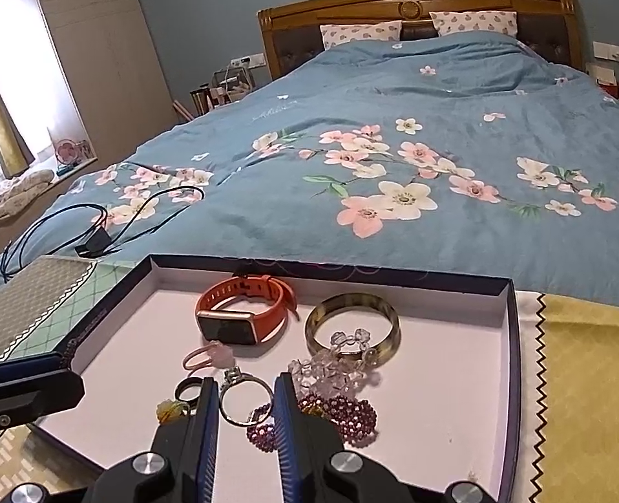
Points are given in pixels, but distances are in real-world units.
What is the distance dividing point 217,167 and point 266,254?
542 millimetres

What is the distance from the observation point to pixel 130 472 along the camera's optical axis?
2.63 inches

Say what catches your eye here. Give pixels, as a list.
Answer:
- silver ring (241, 399)

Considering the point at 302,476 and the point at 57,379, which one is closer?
the point at 302,476

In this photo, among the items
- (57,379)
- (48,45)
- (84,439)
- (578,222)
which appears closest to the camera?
(57,379)

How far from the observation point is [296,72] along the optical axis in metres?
1.792

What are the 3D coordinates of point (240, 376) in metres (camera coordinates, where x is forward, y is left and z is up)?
(0.243, 0.043, -0.080)

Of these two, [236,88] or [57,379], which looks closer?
[57,379]

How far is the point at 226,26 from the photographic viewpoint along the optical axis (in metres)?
2.302

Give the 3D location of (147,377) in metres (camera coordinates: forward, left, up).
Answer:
(0.253, 0.113, -0.088)

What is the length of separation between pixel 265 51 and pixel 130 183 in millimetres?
1657

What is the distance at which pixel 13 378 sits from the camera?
0.442 ft

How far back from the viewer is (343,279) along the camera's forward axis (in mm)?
281

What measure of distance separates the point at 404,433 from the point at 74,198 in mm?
1062

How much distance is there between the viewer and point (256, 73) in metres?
2.429

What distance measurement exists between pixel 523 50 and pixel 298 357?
1.844 meters

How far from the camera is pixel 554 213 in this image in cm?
50.5

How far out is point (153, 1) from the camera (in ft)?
7.678
